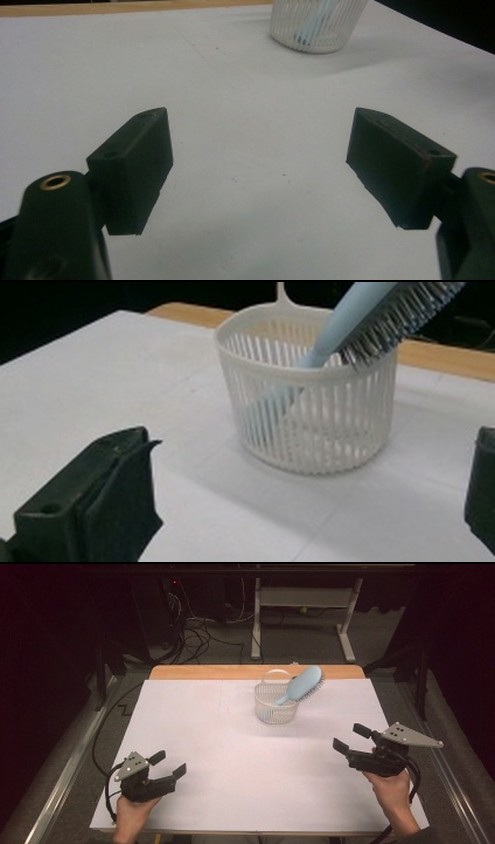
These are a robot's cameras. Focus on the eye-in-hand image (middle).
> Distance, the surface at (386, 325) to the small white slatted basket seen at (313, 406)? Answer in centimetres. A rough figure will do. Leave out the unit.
7
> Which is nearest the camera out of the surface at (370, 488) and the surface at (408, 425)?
surface at (370, 488)
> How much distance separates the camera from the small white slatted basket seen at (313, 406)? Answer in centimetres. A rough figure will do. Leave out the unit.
28
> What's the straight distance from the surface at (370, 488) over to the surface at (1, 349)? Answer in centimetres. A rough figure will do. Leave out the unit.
120
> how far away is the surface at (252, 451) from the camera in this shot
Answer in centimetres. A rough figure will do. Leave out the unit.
35
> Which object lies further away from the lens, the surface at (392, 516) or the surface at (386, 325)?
surface at (392, 516)
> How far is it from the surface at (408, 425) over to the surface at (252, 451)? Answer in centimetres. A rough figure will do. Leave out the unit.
13
